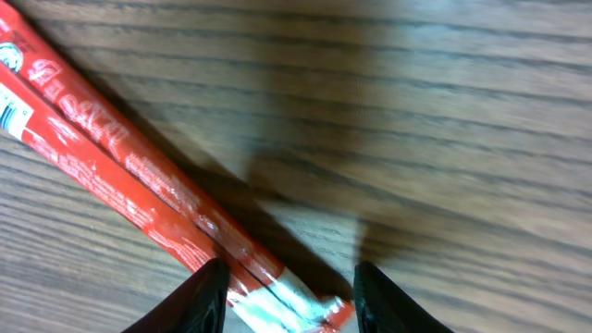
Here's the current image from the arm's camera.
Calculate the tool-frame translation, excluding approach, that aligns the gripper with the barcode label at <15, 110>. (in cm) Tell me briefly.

Move 8.2 cm to the left and 4.9 cm up.

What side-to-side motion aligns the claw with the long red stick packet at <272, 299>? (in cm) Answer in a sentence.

To line the gripper up with the long red stick packet at <272, 299>, it needs to move 0.7 cm to the left.

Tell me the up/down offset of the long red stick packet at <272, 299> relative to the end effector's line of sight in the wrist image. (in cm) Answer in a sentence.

On the wrist cam picture, the long red stick packet at <272, 299> is away from where the fingers aim, vertically, by 1.1 cm down.

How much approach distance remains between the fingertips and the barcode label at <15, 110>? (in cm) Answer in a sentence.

The remaining forward travel before the fingers are even with the barcode label at <15, 110> is 1.4 cm.

